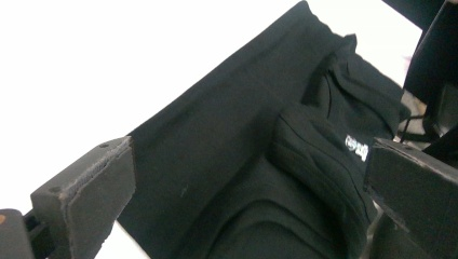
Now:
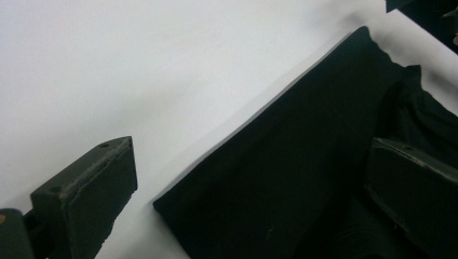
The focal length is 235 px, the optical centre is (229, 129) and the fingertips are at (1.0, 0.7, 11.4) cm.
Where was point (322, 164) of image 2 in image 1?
[242, 132]
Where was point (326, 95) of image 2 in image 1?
[254, 70]
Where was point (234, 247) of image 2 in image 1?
[152, 204]
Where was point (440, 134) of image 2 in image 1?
[359, 97]
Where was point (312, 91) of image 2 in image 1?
[239, 68]
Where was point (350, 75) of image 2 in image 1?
[282, 49]
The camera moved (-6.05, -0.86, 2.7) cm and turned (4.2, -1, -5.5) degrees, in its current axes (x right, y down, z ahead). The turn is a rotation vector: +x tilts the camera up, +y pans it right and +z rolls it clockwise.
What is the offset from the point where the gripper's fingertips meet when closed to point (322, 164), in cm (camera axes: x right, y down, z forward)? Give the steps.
In image 1: (242, 132)
Lens distortion: small
Without the rotation = (242, 132) rotated by (-4.2, 1, 5.5) degrees = (245, 151)
Parallax in x = 245 − 322 = -77 px
Pixels from centre = 245 − 229 = 16 px
Depth = (focal length × move right − pixels from centre × move ahead) ÷ parallax = (235 × (-6.05) − 16 × 2.7) ÷ (-77) = (-1421.75 − 43.2) ÷ (-77) = -1464.95 ÷ (-77) = 19.0 cm
Right of the camera = (x − centre x) × depth ÷ focal length = (322 − 229) × 19.0 ÷ 235 = 7.5 cm
Down from the camera = (y − centre y) × depth ÷ focal length = (164 − 129) × 19.0 ÷ 235 = 2.8 cm
From the fingertips = (right, down, depth) − fingertips = (7.5, 2.8, 19.0) − (1.0, 0.7, 11.4) = (6.5, 2.1, 7.6) cm
Would the fingertips close on that exact spot? no
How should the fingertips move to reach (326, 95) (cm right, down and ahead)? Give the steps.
In image 1: (254, 70)
Lens distortion: small
Without the rotation = (254, 70) rotated by (-4.2, 1, 5.5) degrees = (262, 91)
Parallax in x = 262 − 326 = -64 px
Pixels from centre = 262 − 229 = 33 px
Depth = (focal length × move right − pixels from centre × move ahead) ÷ parallax = (235 × (-6.05) − 33 × 2.7) ÷ (-64) = (-1421.75 − 89.1) ÷ (-64) = -1510.85 ÷ (-64) = 23.6 cm
Right of the camera ≈ 9.9 cm
Down from the camera ≈ -3.5 cm
From the fingertips = (right, down, depth) − fingertips = (9.9, -3.5, 23.6) − (1.0, 0.7, 11.4) = (8.9, -4.2, 12.2) cm
Would the fingertips close on that exact spot? no
